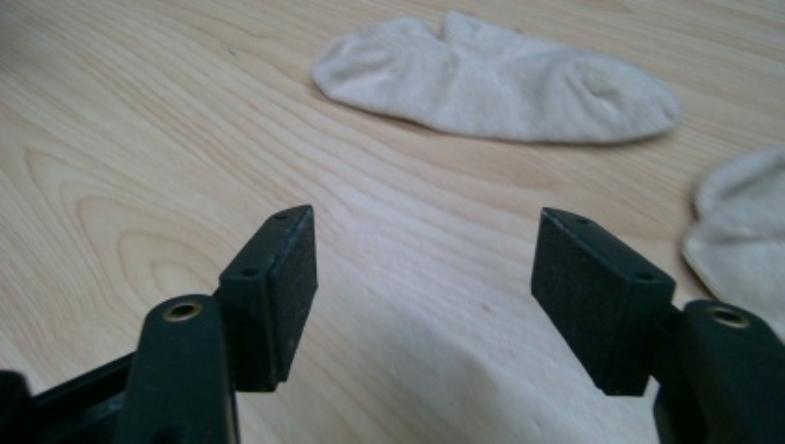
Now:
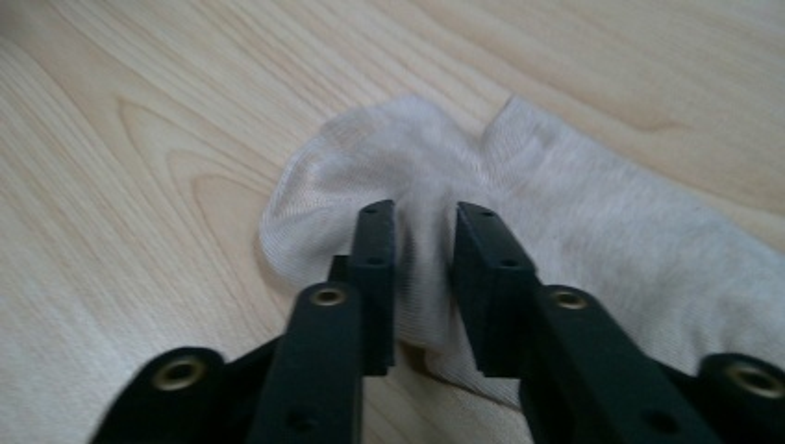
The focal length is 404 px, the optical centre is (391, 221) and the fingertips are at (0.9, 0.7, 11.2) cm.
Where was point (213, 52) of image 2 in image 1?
[108, 111]
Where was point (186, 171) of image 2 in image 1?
[73, 195]
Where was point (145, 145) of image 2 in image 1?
[43, 180]
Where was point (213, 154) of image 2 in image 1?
[97, 182]
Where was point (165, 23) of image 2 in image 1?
[73, 93]
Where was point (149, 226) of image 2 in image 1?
[37, 235]
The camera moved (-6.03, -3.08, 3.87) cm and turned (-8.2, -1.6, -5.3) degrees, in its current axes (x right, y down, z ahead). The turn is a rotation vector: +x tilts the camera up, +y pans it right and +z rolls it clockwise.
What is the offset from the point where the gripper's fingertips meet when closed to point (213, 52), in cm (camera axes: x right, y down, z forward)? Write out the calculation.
In image 1: (108, 111)
Lens distortion: small
Corrected for the turn = (108, 111) rotated by (8.2, 1.6, 5.3) degrees = (124, 22)
Disparity in x = 124 - 213 = -89 px
Pixels from centre = 124 - 391 = -267 px
Depth = (focal length * move right - pixels from centre * move ahead) / disparity = (404 * (-6.03) - (-267) * 3.87) / (-89) = (-2436.12 - (-1033.29)) / (-89) = -1402.83 / (-89) = 15.8 cm
Right of the camera = (x - centre x) * depth / focal length = (213 - 391) * 15.8 / 404 = -7.0 cm
Down from the camera = (y - centre y) * depth / focal length = (52 - 221) * 15.8 / 404 = -6.6 cm
From the fingertips = (right, down, depth) - fingertips = (-7.0, -6.6, 15.8) - (0.9, 0.7, 11.2) = (-7.9, -7.3, 4.6) cm
Between the fingers? no
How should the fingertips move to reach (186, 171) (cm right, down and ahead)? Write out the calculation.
In image 1: (73, 195)
Lens distortion: small
Corrected for the turn = (73, 195) rotated by (8.2, 1.6, 5.3) degrees = (90, 108)
Disparity in x = 90 - 186 = -96 px
Pixels from centre = 90 - 391 = -301 px
Depth = (focal length * move right - pixels from centre * move ahead) / disparity = (404 * (-6.03) - (-301) * 3.87) / (-96) = (-2436.12 - (-1164.87)) / (-96) = -1271.25 / (-96) = 13.2 cm
Right of the camera = (x - centre x) * depth / focal length = (186 - 391) * 13.2 / 404 = -6.7 cm
Down from the camera = (y - centre y) * depth / focal length = (171 - 221) * 13.2 / 404 = -1.6 cm
From the fingertips = (right, down, depth) - fingertips = (-6.7, -1.6, 13.2) - (0.9, 0.7, 11.2) = (-7.6, -2.3, 2.0) cm
Between the fingers? no
